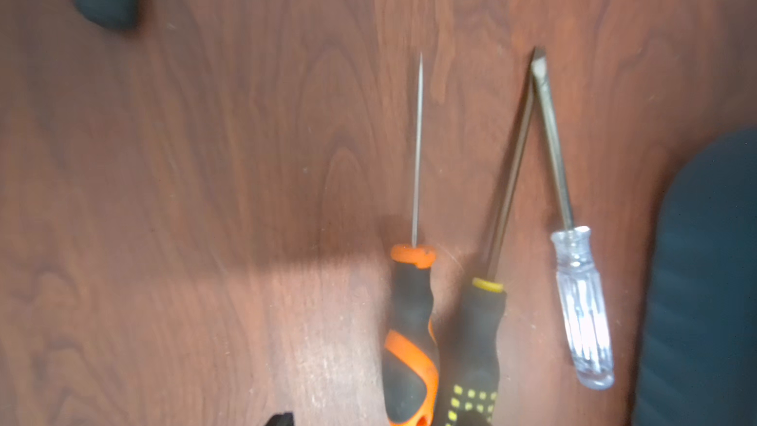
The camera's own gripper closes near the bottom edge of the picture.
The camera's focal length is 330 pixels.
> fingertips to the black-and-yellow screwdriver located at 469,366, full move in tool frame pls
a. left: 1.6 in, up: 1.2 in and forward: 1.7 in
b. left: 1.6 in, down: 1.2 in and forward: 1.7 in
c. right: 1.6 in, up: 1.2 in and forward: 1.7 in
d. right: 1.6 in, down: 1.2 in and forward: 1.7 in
d
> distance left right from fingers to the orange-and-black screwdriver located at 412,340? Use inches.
right: 0.6 in
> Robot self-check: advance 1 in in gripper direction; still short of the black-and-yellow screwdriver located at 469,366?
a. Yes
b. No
a
